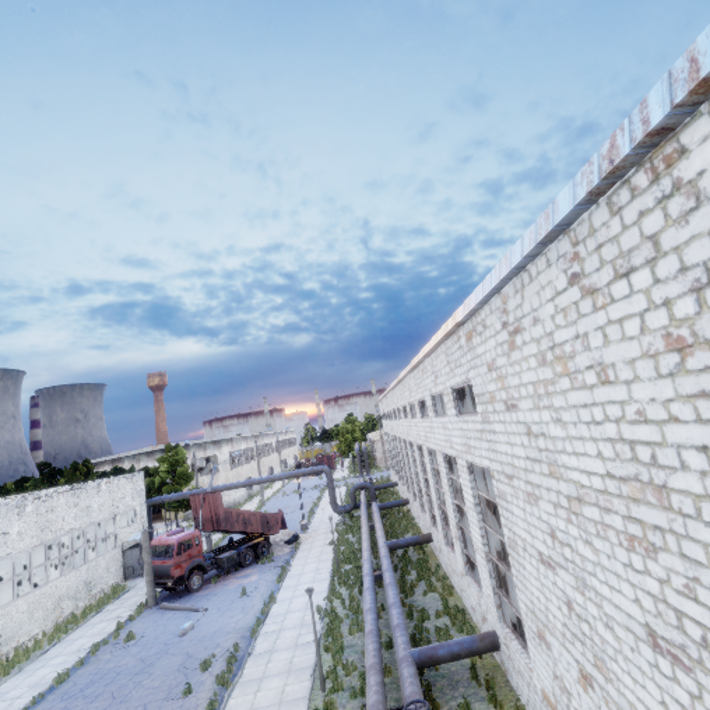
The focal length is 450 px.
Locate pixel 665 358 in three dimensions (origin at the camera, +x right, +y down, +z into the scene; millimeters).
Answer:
(3391, 34, 4628)

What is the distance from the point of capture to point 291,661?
18.9 m

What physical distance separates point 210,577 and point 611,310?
35.2 meters

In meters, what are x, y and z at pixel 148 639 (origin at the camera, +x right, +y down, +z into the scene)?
(-10.42, 14.49, 24.56)

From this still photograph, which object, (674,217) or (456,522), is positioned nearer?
(674,217)

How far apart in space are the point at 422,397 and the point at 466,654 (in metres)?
10.8

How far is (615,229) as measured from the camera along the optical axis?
5.06 m

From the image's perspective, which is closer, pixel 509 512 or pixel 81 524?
pixel 509 512

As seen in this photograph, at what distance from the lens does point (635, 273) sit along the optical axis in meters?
4.86

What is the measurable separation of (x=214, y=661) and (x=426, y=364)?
15721 millimetres

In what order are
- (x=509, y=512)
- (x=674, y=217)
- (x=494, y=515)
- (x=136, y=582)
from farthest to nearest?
(x=136, y=582) > (x=494, y=515) > (x=509, y=512) > (x=674, y=217)

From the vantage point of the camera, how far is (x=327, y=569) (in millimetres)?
29757

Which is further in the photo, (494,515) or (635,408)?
(494,515)

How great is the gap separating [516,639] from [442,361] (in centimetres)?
881

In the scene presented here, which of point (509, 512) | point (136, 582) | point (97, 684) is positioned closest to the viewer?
point (509, 512)

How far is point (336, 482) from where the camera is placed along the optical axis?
73574 millimetres

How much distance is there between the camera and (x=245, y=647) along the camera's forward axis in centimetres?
2113

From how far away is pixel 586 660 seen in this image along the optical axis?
821 centimetres

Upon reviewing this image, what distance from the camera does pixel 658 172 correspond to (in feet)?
13.8

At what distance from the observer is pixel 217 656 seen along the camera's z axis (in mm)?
20876

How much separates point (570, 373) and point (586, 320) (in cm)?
107

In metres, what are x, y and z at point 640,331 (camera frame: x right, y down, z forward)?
(3.34, -0.27, 4.96)

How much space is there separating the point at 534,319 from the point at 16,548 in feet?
104
